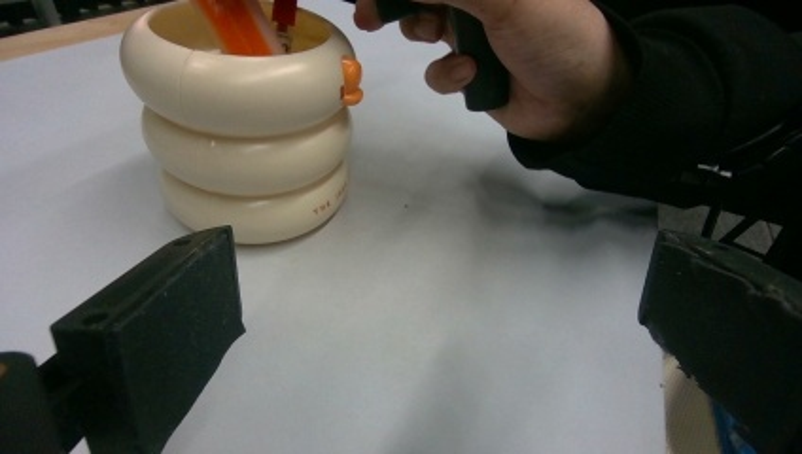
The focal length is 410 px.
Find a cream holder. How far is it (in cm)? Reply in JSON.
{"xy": [246, 118], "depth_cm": 16.5}
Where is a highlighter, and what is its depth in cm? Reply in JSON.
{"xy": [485, 91], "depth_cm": 20.7}
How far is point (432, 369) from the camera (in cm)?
18.3
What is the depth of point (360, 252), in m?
0.229
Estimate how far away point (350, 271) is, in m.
0.218
